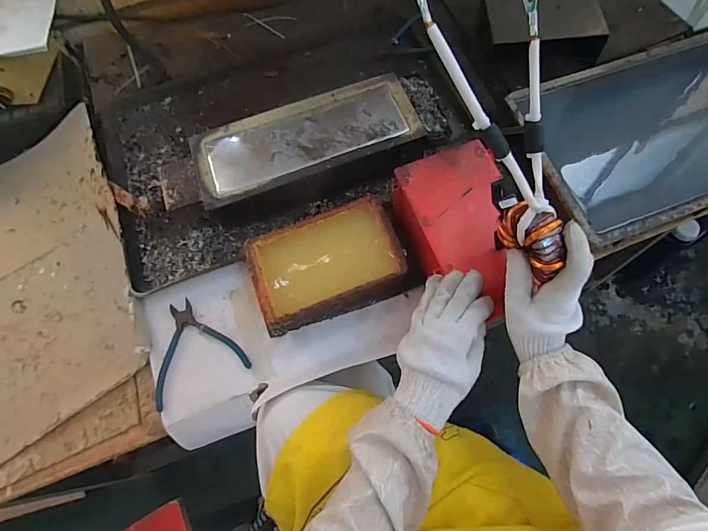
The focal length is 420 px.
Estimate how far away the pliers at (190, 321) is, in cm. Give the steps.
Edges: (155, 406), (250, 360)
Real size across the line of sight ≈ 14.8 cm
Size in the image = √((250 − 155)² + (406 − 360)²) = 106 px
Distance = focal length × real size ÷ size in the image = 420 × 14.8 ÷ 106 = 58.6 cm
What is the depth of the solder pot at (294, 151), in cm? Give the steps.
Edges: (197, 176), (410, 101)
Real size across the line of sight ≈ 36.0 cm
Size in the image = √((410 − 197)² + (176 − 101)²) = 226 px
Distance = focal length × real size ÷ size in the image = 420 × 36.0 ÷ 226 = 66.9 cm
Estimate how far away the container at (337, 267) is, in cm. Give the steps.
Edges: (255, 292), (398, 239)
Real size across the line of sight ≈ 21.7 cm
Size in the image = √((398 − 255)² + (292 − 239)²) = 153 px
Distance = focal length × real size ÷ size in the image = 420 × 21.7 ÷ 153 = 59.6 cm
